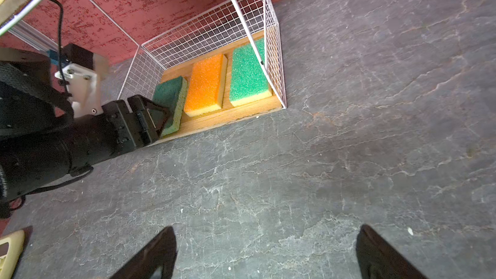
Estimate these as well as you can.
1. Which is more near to the fingers, the bottom board at pixel (x=193, y=125) or the green sponge at pixel (x=249, y=88)?
The green sponge
2. aim check on the orange sponge at pixel (x=204, y=98), tolerance 1.9 in
No
3. How far forward of the tool tip is the orange sponge at pixel (x=204, y=98), along the tool axis? Answer in inches.
10.6 in
